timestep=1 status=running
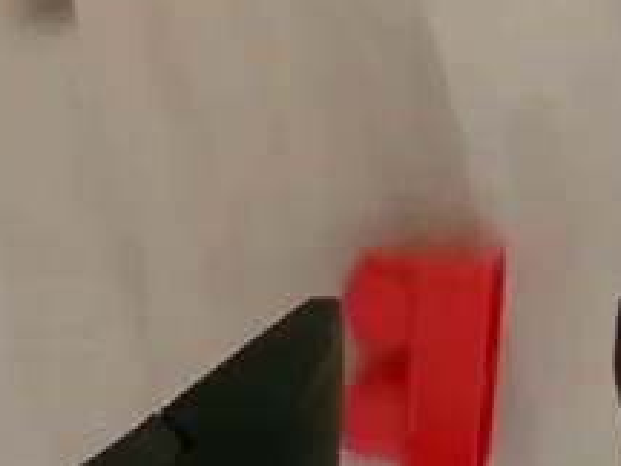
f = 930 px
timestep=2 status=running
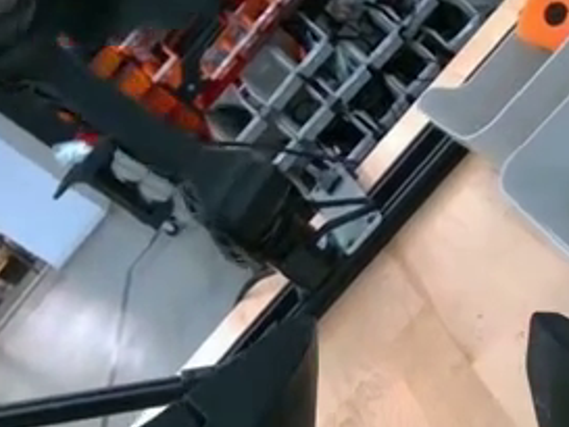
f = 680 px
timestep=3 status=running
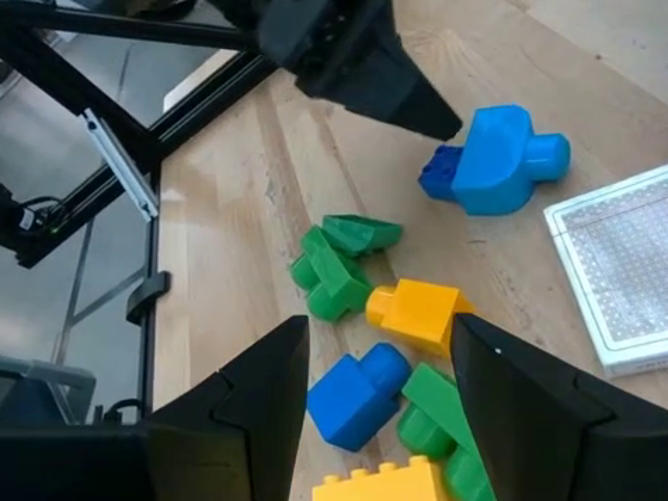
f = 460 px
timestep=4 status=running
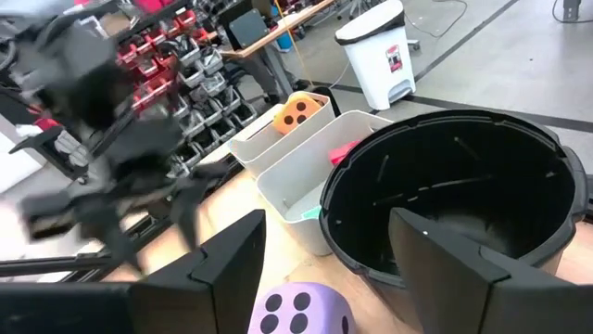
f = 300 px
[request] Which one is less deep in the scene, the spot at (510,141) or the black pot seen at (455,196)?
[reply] spot at (510,141)
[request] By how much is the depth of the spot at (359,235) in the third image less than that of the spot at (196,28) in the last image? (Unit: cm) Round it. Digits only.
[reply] 171
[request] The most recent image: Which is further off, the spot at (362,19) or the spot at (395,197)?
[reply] spot at (362,19)
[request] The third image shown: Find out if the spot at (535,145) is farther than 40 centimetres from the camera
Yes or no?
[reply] No
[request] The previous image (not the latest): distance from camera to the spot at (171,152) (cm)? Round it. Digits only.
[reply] 61
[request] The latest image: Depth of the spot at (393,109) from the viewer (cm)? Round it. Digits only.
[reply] 215
